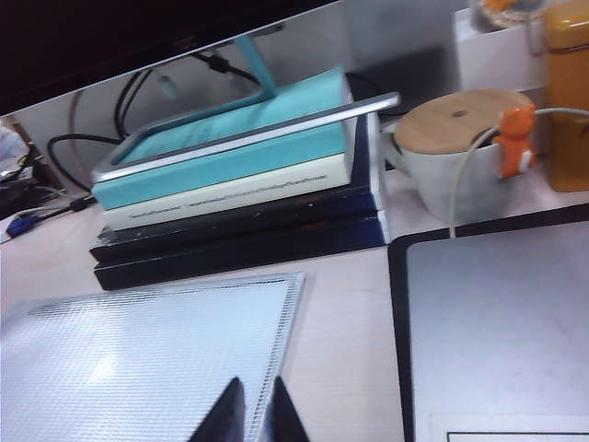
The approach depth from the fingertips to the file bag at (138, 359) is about 16cm.
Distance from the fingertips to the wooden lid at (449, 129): 28cm.
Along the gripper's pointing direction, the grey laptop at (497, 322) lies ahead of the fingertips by 11cm.
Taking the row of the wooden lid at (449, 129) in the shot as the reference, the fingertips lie below it.
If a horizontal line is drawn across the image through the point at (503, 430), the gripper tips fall above it.
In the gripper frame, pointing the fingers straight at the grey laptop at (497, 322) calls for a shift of 12cm right and 9cm down.
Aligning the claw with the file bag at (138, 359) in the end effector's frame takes 12cm left and 18cm down.
